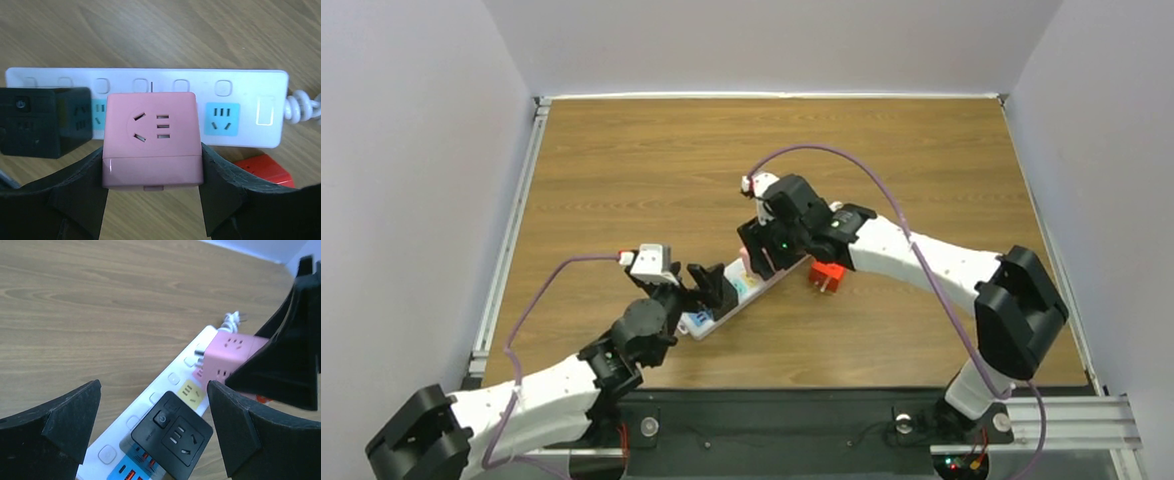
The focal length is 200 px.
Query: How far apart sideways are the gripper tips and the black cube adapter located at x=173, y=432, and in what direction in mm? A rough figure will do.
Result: Right: 16 mm
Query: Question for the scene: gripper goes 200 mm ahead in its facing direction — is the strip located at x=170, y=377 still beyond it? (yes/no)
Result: No
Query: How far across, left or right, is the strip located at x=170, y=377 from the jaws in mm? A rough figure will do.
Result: Right: 18 mm
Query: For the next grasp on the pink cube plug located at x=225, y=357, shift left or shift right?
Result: Right
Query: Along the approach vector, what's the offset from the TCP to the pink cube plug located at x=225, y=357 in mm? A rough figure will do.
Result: 48 mm
